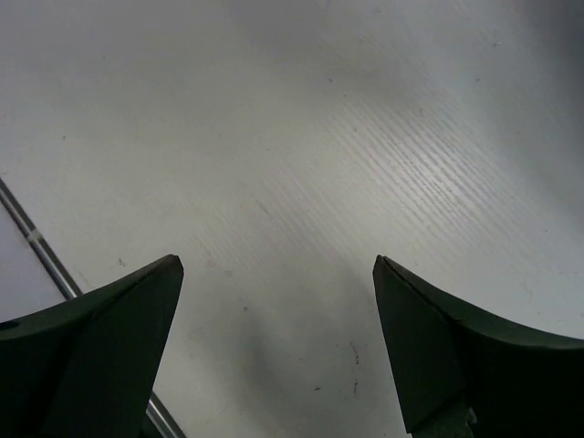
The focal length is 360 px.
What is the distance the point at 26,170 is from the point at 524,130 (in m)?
0.364

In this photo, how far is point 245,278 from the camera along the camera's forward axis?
0.824 ft

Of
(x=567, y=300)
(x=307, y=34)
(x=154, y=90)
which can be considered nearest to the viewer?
(x=567, y=300)

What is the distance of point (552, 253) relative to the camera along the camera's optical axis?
0.211 m

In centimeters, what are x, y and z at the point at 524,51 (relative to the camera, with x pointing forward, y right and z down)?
(21.1, 13.9, -10.3)

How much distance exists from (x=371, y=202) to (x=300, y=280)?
71mm

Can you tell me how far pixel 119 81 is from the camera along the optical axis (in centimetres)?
26.8

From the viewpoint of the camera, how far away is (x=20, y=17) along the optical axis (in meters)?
0.284

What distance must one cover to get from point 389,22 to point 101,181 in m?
0.235

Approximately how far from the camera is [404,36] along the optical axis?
0.225 meters

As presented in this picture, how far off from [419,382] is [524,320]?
6.21 inches

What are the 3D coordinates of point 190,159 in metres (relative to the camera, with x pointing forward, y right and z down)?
(0.258, -0.074, -0.047)

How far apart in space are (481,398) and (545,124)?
0.205 metres

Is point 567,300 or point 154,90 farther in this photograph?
point 154,90

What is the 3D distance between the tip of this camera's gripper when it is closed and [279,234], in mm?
96

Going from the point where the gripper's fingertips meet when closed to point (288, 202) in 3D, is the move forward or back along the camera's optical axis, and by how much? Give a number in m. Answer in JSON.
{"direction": "forward", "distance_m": 0.094}

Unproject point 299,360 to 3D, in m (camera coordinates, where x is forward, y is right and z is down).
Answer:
(0.245, 0.005, 0.094)

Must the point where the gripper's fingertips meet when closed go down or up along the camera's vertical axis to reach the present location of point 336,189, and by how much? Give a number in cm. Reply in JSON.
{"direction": "up", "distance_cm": 4.0}

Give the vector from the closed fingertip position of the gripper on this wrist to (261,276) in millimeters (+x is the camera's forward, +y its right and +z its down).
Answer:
(99, -15, 20)

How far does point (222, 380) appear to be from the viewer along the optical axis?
257 millimetres

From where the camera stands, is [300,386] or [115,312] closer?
[115,312]

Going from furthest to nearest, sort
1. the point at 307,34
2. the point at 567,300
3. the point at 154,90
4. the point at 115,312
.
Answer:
the point at 154,90, the point at 307,34, the point at 567,300, the point at 115,312

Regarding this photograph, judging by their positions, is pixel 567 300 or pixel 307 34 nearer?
pixel 567 300

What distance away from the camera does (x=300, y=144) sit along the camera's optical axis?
241mm

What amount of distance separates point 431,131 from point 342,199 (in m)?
0.069

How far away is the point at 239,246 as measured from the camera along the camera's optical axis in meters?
0.251

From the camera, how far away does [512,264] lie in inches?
8.49
